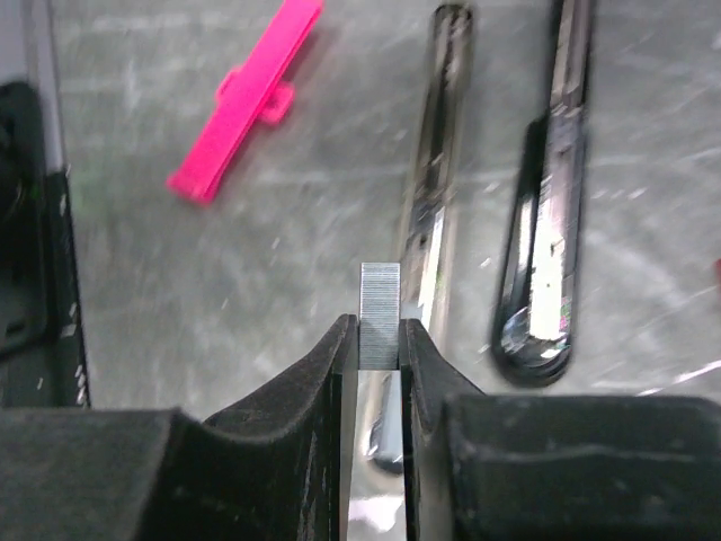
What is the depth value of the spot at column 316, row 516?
72mm.
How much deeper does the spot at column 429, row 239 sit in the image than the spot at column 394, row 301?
101mm.
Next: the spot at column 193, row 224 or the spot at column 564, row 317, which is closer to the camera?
The spot at column 564, row 317.
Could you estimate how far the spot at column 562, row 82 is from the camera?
275mm.
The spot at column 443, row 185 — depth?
260mm.
